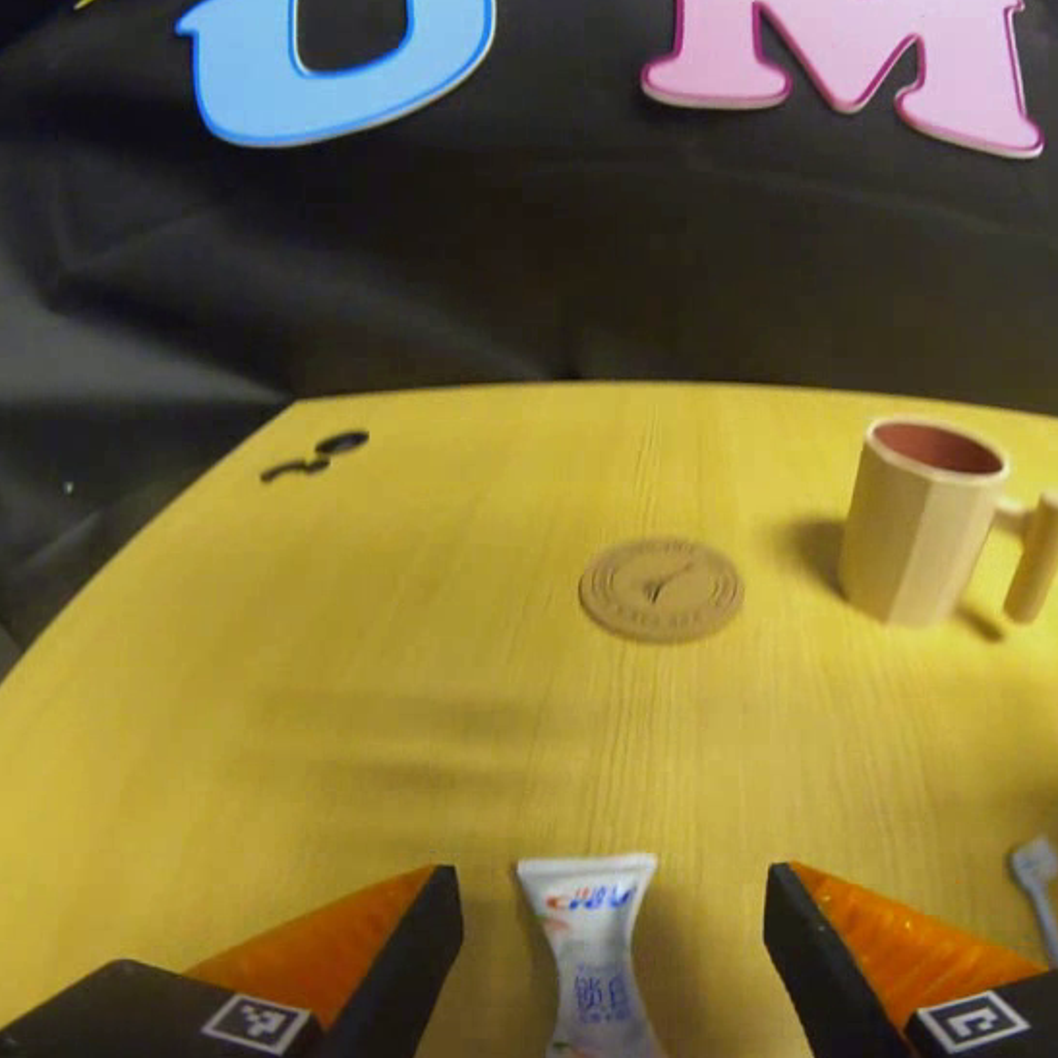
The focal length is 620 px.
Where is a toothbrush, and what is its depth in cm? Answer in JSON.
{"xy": [1033, 877], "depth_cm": 19.5}
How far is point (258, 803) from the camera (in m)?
0.242
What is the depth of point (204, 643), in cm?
33.0
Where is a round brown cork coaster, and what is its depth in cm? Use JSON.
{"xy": [664, 588], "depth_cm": 35.7}
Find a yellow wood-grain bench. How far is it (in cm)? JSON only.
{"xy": [345, 706], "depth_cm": 29.2}
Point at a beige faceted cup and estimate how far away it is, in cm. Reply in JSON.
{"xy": [917, 523], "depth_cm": 28.6}
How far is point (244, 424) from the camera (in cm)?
62.2
